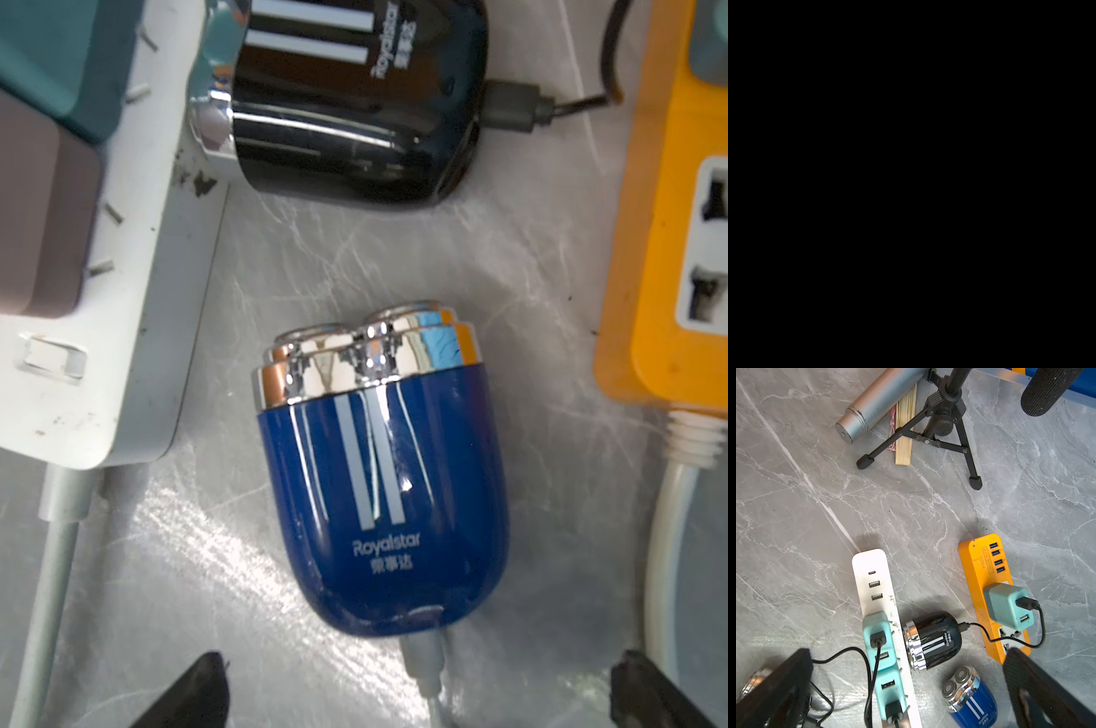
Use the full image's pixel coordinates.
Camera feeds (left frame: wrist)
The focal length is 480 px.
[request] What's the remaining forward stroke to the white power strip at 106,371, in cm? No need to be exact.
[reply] 5 cm
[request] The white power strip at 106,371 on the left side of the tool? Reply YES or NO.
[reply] YES
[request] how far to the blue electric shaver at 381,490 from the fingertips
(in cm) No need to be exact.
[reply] 4 cm
